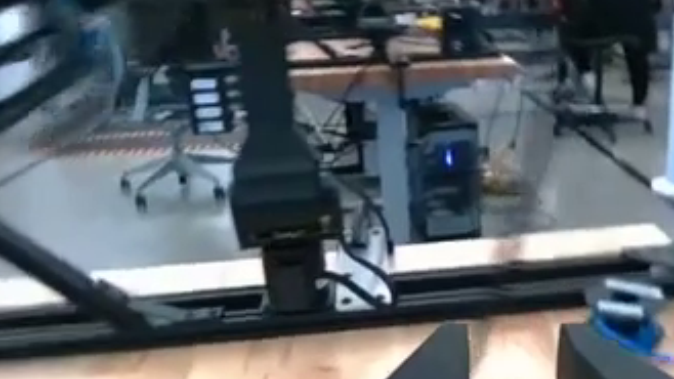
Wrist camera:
Question: Estimate the camera's range to pixel column 384, row 123. (in metres) Tell me briefly.
Answer: Close to 2.10 metres.

Question: Estimate the camera's range to pixel column 660, row 216. (in metres) Tell me briefly.
Answer: Close to 2.75 metres.

Question: Estimate the camera's range to pixel column 652, row 142. (in metres) Tell me briefly.
Answer: Close to 3.58 metres.

Question: Estimate the camera's range to pixel column 533, row 257. (in metres) Tell me briefly.
Answer: Close to 0.65 metres.

Question: Estimate the camera's range to pixel column 326, row 240. (in metres) Tell me briefly.
Answer: Close to 0.61 metres.

Question: Estimate the camera's range to pixel column 480, row 134. (in metres) Tell me briefly.
Answer: Close to 2.45 metres.

